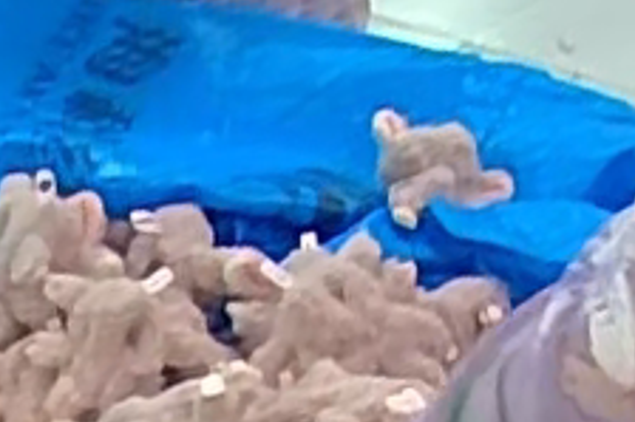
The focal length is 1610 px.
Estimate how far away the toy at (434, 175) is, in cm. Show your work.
Endpoints: (379, 176), (511, 176)
True span ≈ 11.4 cm
Span in the image = 511 - 379 = 132 px
Distance from the camera = focal length · true span / span in the image = 1610 · 11.4 / 132 = 139.0 cm
